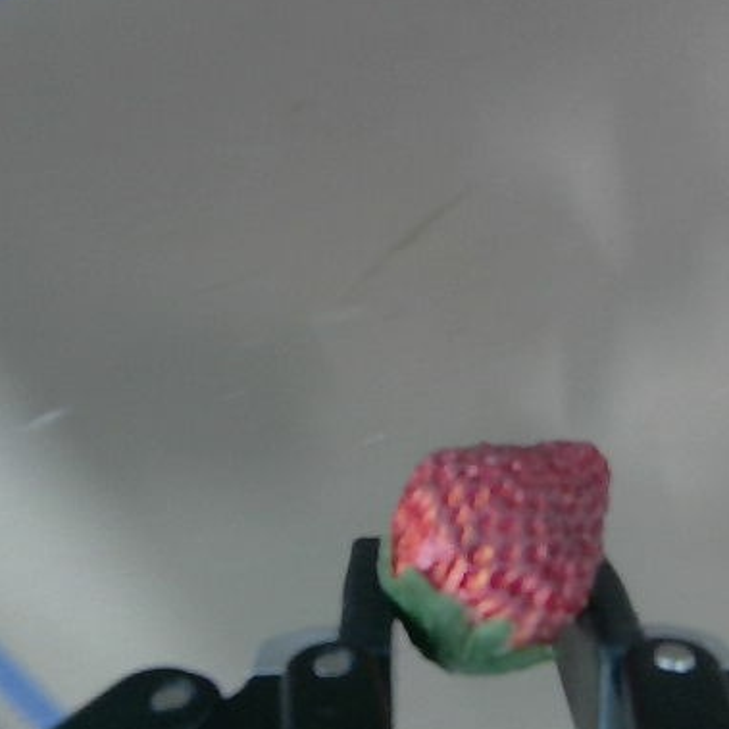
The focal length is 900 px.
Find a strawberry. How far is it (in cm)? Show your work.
Pixel: (495, 551)
Endpoints: (494, 447), (494, 672)
Size in pixels = 672 - 447 = 225 px
Real size: about 3.2 cm
Depth = focal length * real size / size in pixels = 900 * 3.2 / 225 = 12.8 cm
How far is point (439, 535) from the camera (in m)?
0.127
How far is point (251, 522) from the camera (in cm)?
19.6
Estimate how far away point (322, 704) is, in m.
0.102
